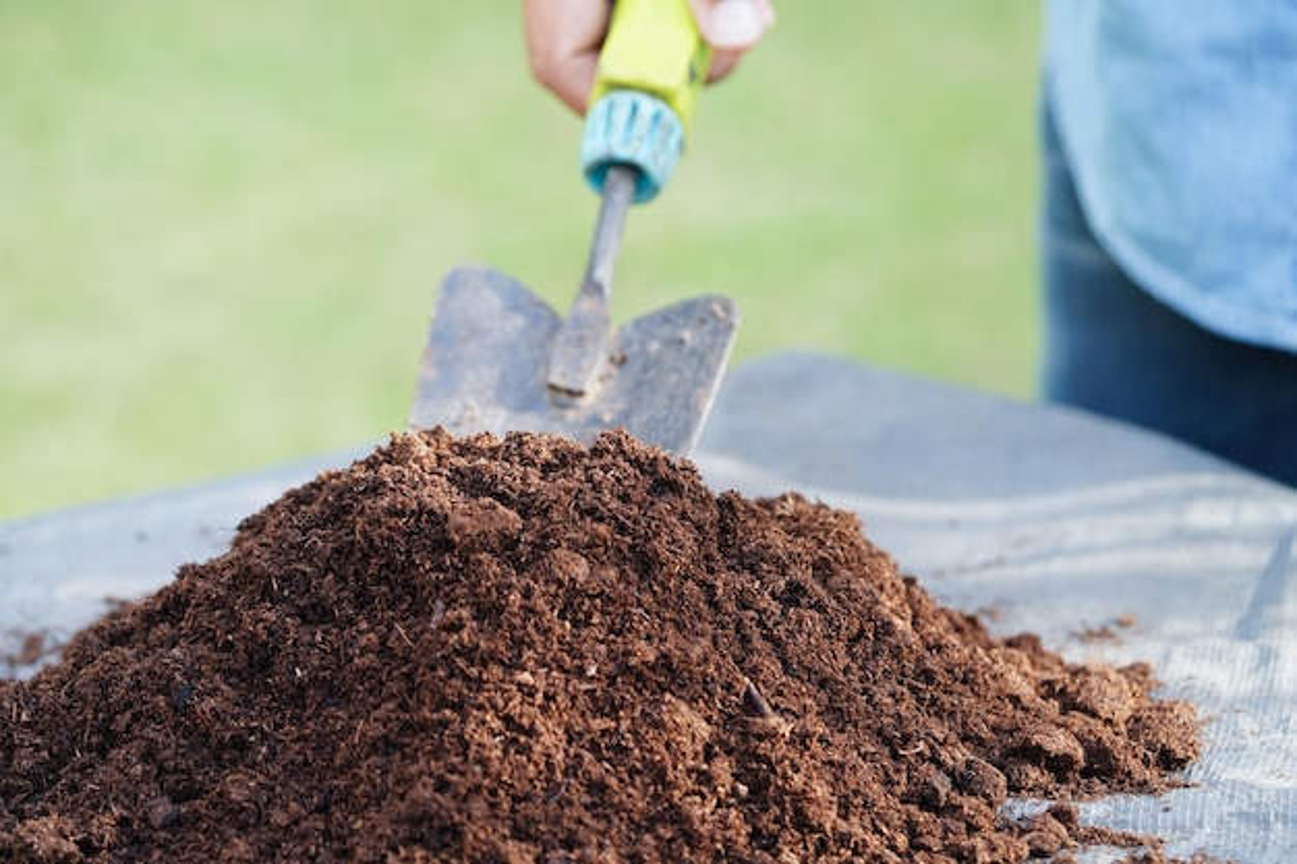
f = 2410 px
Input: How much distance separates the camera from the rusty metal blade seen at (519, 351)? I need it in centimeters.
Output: 67.0 cm.
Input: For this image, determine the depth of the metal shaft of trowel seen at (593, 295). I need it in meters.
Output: 0.676 m.
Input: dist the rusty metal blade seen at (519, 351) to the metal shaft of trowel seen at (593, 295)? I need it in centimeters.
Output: 2.7 cm.
